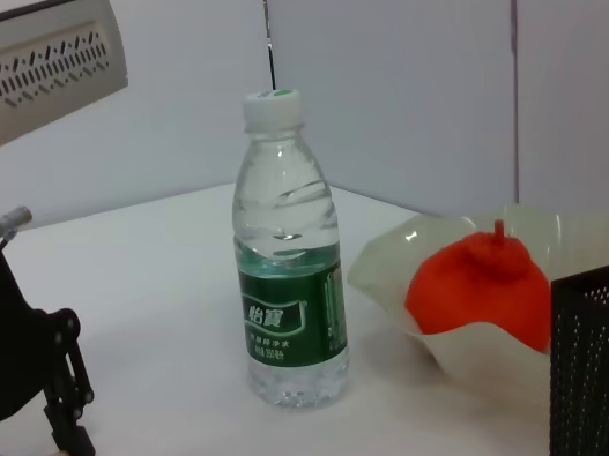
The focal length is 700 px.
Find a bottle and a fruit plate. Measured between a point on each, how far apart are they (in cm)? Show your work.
Bottle: pixel (287, 234), depth: about 37.6 cm
Fruit plate: pixel (478, 354), depth: about 36.2 cm
Difference across the image: about 11.5 cm
Depth difference = 37.6 - 36.2 = 1.4 cm
Straight-line distance = sqrt(difference across the image^2 + depth difference^2) = sqrt(11.5^2 + 1.4^2) = 11.6 cm
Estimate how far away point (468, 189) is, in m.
0.659
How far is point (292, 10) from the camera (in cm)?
86.0
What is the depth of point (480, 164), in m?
0.639
